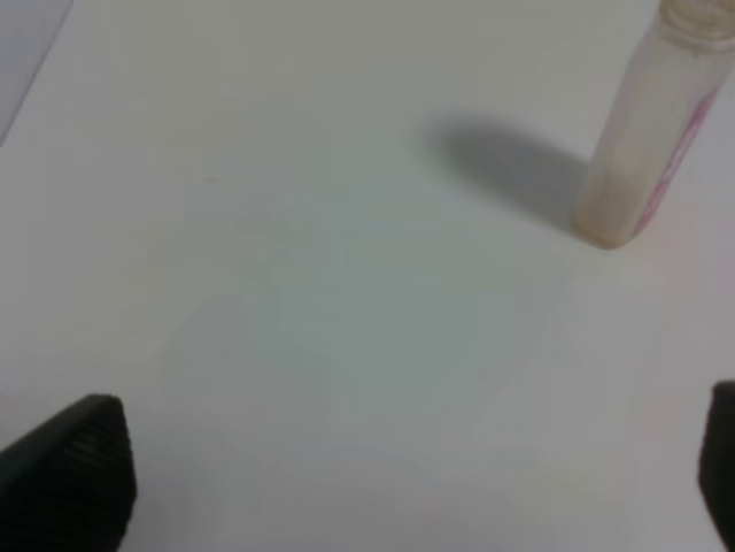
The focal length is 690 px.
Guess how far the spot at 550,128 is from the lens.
The depth is 0.457 metres.

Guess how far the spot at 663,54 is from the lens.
The depth is 0.296 metres.

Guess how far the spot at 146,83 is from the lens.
The depth is 0.472 metres.

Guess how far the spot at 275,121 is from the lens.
The depth is 0.453 metres.

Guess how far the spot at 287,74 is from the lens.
The depth is 0.483 metres.

